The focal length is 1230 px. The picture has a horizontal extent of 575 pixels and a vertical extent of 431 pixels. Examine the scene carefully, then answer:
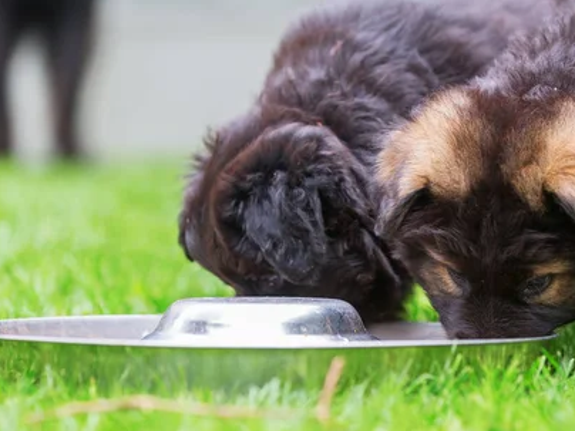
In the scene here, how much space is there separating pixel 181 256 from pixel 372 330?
1.30 metres

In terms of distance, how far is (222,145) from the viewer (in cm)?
321

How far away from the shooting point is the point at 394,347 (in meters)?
2.17

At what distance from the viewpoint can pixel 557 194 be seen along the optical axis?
7.76ft

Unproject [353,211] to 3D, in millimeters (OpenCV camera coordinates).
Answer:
(161, -10, 2983)

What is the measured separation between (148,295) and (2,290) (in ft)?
1.32

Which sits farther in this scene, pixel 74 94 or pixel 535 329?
pixel 74 94

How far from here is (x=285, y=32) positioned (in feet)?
12.3

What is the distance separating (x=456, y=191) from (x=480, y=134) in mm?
132

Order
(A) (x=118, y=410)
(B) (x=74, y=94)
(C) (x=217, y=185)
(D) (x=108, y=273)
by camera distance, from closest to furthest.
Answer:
(A) (x=118, y=410), (C) (x=217, y=185), (D) (x=108, y=273), (B) (x=74, y=94)

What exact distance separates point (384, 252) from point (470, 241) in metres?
0.52

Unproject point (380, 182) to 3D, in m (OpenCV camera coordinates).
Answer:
(0.21, -0.07, 2.74)

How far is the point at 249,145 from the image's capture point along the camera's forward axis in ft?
10.1

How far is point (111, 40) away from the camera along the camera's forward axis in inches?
464

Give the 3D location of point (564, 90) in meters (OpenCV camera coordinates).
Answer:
(0.59, -0.27, 2.60)

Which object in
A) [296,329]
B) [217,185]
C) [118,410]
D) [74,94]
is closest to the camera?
[118,410]

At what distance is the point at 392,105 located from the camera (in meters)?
3.20

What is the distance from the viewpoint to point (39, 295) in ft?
11.2

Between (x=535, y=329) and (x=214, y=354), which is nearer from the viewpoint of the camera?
(x=214, y=354)

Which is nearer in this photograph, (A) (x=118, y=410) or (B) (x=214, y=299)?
(A) (x=118, y=410)

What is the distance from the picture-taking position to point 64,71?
7600 millimetres

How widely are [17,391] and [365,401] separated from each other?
599 millimetres

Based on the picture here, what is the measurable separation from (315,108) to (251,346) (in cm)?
118
